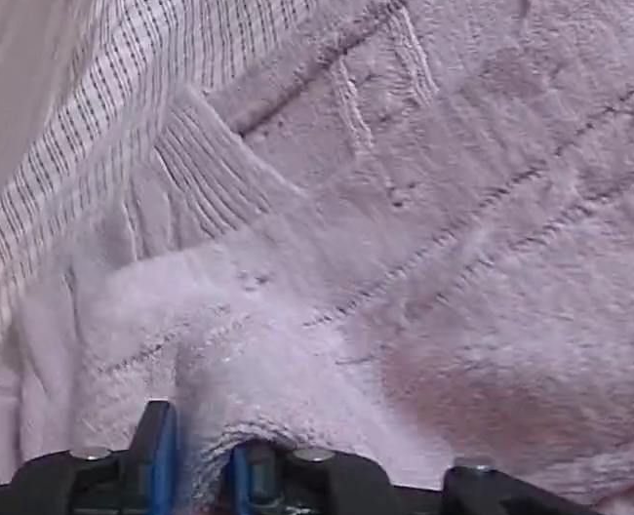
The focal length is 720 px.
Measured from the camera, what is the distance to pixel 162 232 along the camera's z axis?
26.8 centimetres

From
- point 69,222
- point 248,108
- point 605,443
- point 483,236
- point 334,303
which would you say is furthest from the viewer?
point 69,222

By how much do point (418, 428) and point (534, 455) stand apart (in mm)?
29

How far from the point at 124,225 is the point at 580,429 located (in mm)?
204

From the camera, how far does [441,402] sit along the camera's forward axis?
0.514 ft

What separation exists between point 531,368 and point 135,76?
0.287 meters

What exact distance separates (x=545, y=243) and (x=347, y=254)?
0.196 ft

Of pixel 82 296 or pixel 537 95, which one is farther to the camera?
pixel 82 296

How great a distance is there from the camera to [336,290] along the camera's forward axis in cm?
19.6

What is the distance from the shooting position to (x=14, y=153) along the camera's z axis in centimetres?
49.0

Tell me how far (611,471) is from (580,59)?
0.099 m

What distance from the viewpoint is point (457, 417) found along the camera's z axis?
0.153 metres

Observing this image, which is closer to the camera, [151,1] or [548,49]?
[548,49]

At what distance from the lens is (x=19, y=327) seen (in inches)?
11.87

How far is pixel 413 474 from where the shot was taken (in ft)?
0.472

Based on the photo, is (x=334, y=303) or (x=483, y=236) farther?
(x=334, y=303)

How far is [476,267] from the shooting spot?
16.8cm

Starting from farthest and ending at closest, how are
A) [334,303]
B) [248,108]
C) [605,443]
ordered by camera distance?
[248,108], [334,303], [605,443]

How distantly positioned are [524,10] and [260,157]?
0.105 m

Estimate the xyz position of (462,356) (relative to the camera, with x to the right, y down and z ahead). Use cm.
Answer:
(3.3, 2.2, 15.9)

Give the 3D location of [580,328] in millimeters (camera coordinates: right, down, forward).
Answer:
(54, 14, 142)

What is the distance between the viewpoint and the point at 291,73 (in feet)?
0.835

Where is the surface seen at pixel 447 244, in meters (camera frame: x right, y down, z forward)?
(0.032, -0.003, 0.177)
